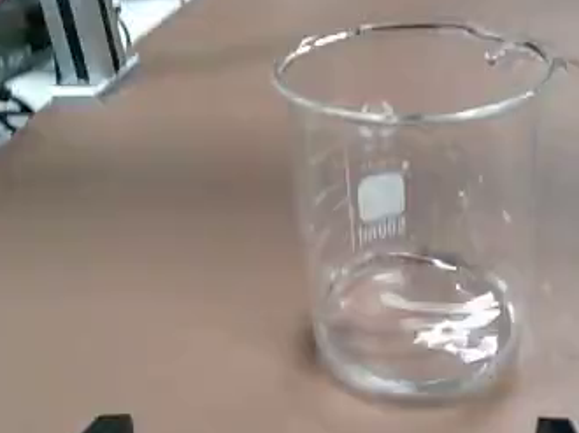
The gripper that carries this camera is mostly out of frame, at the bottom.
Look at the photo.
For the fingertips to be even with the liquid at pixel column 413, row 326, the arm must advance 5.1 in.
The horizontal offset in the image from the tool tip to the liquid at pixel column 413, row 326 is 0.9 in to the right.
